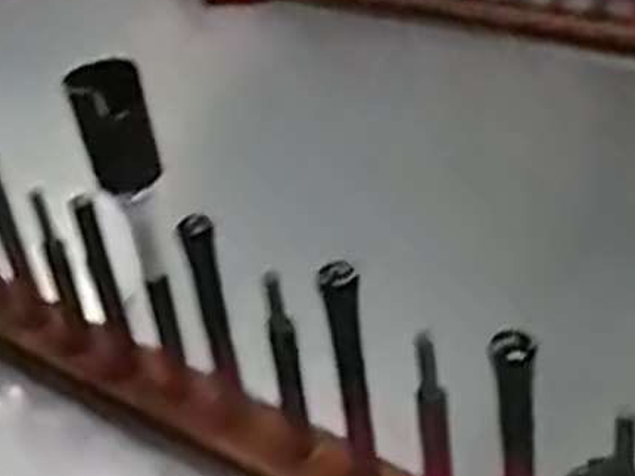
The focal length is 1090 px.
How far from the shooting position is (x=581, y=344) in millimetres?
1296

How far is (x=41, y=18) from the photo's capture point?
149.3 centimetres

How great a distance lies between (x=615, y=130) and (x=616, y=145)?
1.8 cm

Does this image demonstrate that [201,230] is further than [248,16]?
No

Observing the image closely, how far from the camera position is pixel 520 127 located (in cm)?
124.1

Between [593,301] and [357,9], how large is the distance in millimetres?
458

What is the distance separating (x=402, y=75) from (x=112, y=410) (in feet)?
2.21

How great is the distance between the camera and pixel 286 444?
2.164 ft

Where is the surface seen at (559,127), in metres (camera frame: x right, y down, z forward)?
(0.275, -0.126, 1.232)

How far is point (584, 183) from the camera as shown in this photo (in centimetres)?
124.5

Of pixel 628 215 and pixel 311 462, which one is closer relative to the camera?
pixel 311 462

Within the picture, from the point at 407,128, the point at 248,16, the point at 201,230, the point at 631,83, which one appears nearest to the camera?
the point at 201,230

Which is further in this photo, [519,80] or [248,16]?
[248,16]

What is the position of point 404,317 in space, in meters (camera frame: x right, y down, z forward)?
(0.104, 0.095, 1.305)

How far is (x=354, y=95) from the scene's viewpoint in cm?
133.6

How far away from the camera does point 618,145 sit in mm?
1223

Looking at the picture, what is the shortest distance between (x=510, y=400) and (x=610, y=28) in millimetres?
760

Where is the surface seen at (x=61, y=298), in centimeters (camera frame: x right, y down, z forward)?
(-18.2, 4.3, 78.6)

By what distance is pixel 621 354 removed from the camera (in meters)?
1.28

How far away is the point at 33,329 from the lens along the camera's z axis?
31.39 inches

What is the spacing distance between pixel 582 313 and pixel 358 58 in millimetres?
411

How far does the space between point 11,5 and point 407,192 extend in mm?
633

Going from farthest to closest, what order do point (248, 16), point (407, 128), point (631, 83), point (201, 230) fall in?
point (248, 16) → point (407, 128) → point (631, 83) → point (201, 230)
